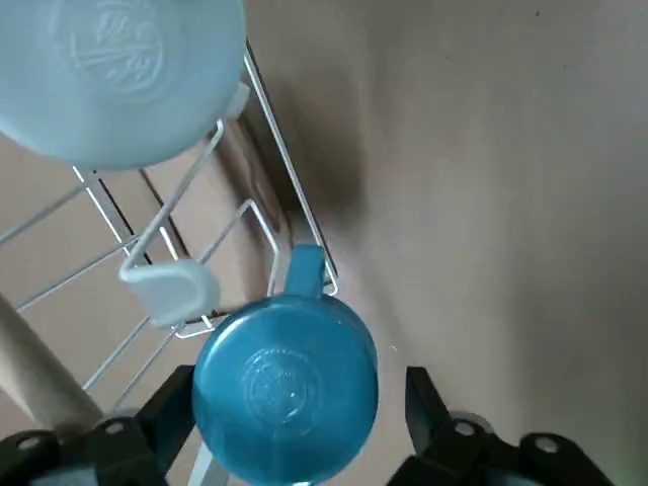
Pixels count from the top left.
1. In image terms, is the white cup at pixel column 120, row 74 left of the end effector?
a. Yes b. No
a
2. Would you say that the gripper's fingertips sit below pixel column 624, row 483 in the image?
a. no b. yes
a
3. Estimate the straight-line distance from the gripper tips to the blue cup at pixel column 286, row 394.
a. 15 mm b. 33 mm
b
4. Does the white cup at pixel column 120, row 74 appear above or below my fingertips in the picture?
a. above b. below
a
